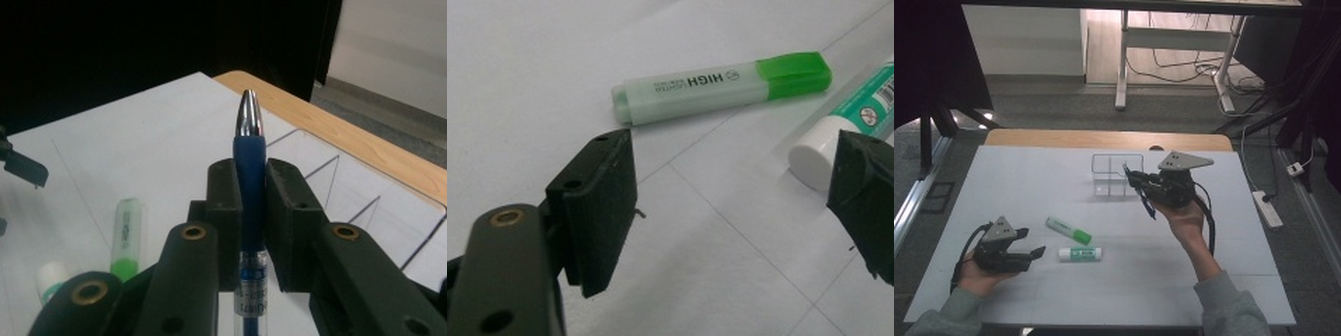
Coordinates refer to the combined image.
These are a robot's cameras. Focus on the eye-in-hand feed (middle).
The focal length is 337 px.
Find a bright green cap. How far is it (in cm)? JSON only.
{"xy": [795, 76], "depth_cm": 18.3}
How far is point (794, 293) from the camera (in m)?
0.14
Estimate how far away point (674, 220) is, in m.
0.15
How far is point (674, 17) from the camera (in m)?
0.22
